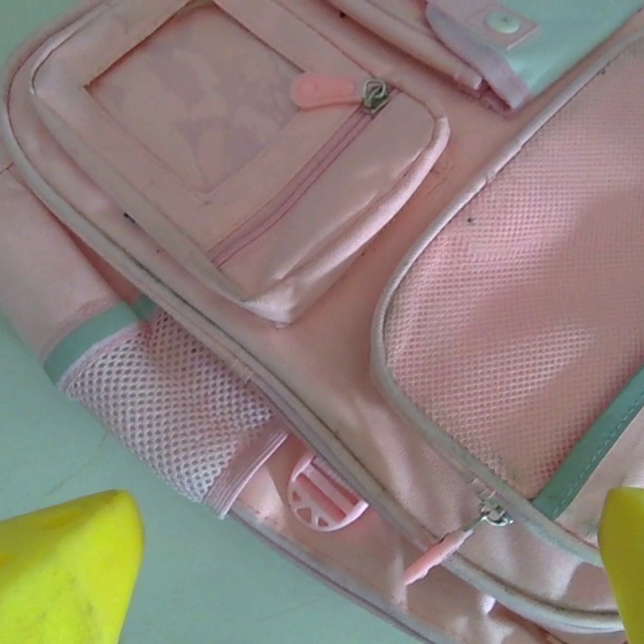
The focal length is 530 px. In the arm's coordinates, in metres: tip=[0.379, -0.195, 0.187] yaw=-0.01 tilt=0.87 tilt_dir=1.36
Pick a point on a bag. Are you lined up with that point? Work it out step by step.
Bag: pixel (401, 305)
Going straight down, the gripper lands at: (295, 531)
Gap right in the image ≈ 0.029 m
Gap up in the image ≈ 0.075 m
Image right, in the arm's axes = (cos(yaw), sin(yaw)) = (cos(-0.01), sin(-0.01)) = (1.000, -0.010)
Image up, in the arm's axes = (-sin(yaw), cos(yaw)) = (0.010, 1.000)
Move = gap right * image right + gap up * image up = 0.029 * (1.000, -0.010) + 0.075 * (0.010, 1.000) = (0.030, 0.075) m
New position = tip + move = (0.379, -0.195) + (0.030, 0.075) = (0.409, -0.120) m
Distance to move = sqrt(0.030^2 + 0.075^2) = 0.081 m
Lined up (within 0.02 m)? 0.081 >= 0.02, so no
